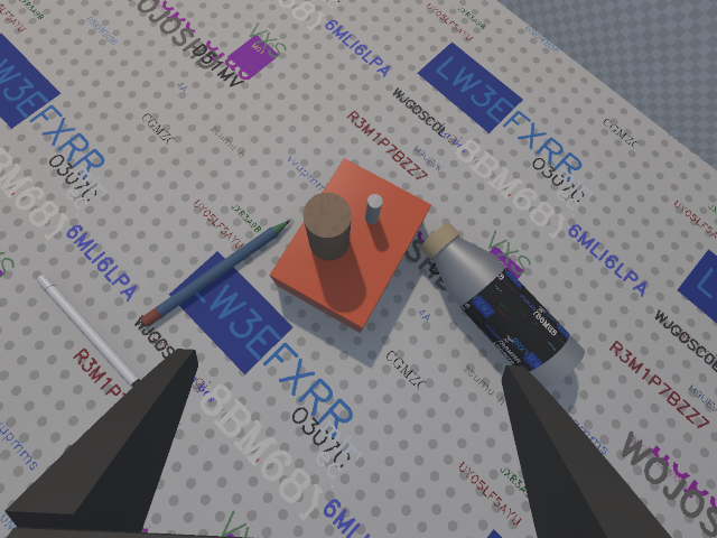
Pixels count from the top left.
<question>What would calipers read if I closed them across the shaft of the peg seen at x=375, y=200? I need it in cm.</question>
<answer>1.0cm</answer>
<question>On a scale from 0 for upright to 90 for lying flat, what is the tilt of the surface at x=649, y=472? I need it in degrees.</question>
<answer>90 deg</answer>
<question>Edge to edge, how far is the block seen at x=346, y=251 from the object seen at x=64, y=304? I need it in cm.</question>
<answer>12.1cm</answer>
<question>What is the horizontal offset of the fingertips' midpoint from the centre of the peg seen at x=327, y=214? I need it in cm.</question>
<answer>9.3cm</answer>
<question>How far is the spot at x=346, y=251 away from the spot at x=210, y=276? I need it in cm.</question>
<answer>11.0cm</answer>
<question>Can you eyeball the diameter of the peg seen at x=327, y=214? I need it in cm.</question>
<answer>3.0cm</answer>
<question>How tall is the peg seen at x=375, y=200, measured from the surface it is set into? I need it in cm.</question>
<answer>3.1cm</answer>
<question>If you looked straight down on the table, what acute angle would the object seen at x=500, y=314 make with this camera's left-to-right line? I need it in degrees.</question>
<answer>49 deg</answer>
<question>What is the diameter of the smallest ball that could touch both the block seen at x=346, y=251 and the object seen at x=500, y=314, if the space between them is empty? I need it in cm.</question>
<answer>0.8cm</answer>
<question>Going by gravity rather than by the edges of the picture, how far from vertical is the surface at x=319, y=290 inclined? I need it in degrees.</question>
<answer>90 deg</answer>
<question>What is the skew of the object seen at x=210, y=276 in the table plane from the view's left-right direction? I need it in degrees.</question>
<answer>38 deg</answer>
